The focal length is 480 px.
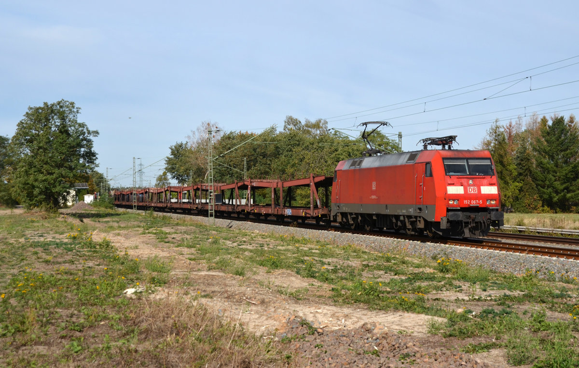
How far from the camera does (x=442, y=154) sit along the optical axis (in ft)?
67.8

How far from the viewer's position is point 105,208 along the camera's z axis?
69000 millimetres

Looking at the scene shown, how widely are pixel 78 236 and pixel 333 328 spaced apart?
1841 cm

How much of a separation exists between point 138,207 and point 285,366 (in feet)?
234

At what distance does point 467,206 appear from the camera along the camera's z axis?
20109 mm

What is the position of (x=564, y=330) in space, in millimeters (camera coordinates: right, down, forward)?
(4654, 2488, 8047)

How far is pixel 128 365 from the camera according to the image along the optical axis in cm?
670

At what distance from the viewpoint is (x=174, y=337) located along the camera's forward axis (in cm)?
771

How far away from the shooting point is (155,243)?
22250 millimetres

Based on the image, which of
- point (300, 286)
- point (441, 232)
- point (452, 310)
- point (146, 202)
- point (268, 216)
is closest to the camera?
point (452, 310)

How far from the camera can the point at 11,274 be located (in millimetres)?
12430

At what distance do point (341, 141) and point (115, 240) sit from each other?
54.1 m

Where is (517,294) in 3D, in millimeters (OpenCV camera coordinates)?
(5605, 2705, 11656)

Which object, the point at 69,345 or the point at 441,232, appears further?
the point at 441,232

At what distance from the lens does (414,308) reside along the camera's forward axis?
1027cm

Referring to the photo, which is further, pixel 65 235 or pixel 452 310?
pixel 65 235

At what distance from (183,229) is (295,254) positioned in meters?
14.3

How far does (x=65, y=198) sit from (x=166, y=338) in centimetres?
4092

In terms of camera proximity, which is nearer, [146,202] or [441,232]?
[441,232]

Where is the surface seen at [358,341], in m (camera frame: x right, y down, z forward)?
(1.17, 2.66, 8.03)

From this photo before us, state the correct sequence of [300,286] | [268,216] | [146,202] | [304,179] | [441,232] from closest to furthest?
[300,286], [441,232], [304,179], [268,216], [146,202]

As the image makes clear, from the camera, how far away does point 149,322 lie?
839 centimetres

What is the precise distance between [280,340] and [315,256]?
32.1ft
